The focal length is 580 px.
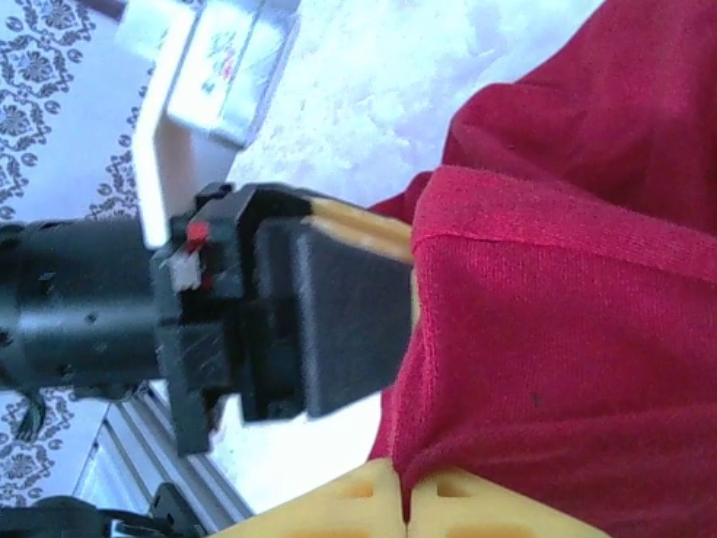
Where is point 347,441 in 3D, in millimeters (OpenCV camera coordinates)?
(-7, 112, 372)

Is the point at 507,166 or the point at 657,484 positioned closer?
the point at 657,484

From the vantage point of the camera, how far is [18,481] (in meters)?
0.67

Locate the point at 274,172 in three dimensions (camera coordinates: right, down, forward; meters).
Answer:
(-0.082, -0.095, 0.578)

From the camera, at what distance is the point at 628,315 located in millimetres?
108

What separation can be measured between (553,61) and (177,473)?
456mm

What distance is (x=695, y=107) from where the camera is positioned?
0.20m

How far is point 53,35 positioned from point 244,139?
559 millimetres

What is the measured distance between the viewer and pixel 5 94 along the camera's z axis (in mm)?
592

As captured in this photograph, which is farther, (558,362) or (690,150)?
(690,150)

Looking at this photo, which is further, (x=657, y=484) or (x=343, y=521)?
(x=657, y=484)

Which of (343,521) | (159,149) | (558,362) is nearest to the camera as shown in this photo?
(343,521)

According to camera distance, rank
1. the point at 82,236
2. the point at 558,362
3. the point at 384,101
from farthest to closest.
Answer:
the point at 384,101 > the point at 82,236 > the point at 558,362

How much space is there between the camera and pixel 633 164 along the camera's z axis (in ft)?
0.72

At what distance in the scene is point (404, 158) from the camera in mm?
424

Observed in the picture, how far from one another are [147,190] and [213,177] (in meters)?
0.55

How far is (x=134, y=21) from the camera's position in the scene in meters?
0.16

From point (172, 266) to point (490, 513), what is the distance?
11.0 cm

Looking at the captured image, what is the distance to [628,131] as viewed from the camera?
8.81 inches

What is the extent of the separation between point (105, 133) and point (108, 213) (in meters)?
0.09

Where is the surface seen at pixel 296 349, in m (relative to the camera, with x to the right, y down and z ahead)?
(-0.019, 0.024, 0.176)

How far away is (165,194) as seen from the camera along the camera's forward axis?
169 mm

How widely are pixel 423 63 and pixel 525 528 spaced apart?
42.3 cm
